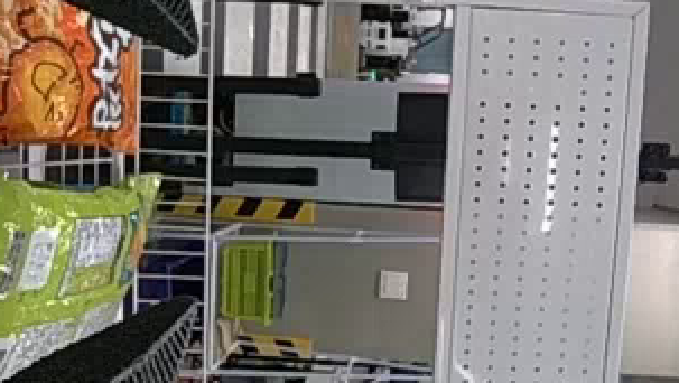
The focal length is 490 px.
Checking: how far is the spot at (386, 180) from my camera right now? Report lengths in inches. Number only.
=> 88.1
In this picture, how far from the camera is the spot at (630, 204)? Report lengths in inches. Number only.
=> 18.0
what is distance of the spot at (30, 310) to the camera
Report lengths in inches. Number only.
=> 13.3
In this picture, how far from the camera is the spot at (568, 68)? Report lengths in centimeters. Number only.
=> 44.7
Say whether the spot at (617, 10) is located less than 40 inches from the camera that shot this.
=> Yes.
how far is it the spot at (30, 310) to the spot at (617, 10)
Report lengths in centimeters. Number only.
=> 53.9
